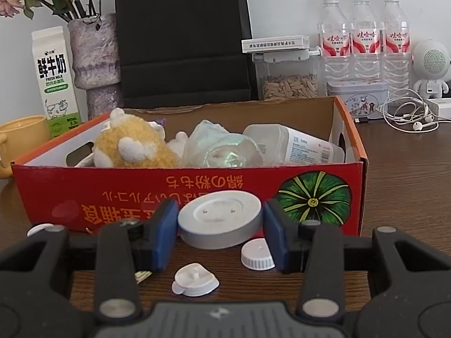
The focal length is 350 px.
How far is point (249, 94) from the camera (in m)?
0.610
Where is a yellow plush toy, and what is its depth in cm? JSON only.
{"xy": [131, 141], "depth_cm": 26.6}
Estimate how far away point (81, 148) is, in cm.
41.4
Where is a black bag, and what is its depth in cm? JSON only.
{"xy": [182, 11], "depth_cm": 60.4}
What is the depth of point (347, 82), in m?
0.575
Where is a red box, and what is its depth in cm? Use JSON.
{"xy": [76, 197], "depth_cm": 28.6}
